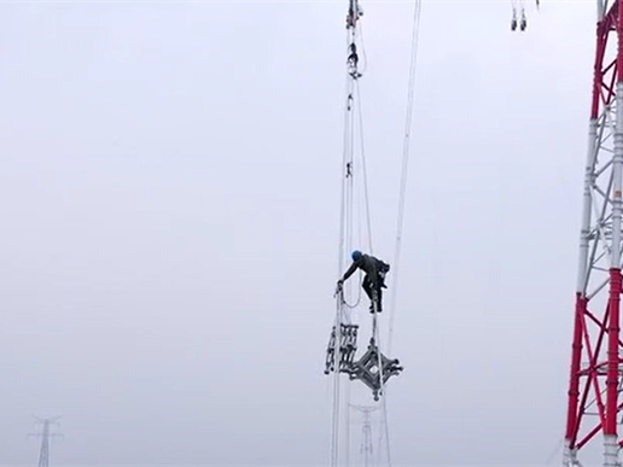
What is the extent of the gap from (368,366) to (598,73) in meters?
14.5

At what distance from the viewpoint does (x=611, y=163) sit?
2666cm

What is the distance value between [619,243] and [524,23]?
7.74 metres

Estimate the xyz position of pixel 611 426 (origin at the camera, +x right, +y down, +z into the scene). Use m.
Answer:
(7.96, 5.13, 24.25)

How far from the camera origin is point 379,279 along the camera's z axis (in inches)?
790

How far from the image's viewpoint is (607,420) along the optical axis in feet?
79.6

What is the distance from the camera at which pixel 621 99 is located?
26.3 m

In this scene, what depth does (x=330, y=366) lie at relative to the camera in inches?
775

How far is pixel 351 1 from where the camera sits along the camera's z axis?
71.9 ft

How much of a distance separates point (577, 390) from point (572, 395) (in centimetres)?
22

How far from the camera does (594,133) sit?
2836 cm

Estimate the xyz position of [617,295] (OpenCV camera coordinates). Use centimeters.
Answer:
(828, 167, 2474)

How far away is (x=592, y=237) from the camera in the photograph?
27916mm

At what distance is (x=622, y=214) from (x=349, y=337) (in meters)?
10.6

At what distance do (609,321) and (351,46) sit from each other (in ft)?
34.3

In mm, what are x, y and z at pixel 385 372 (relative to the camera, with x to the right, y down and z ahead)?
(1571, 2937, 19556)

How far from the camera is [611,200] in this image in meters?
26.0
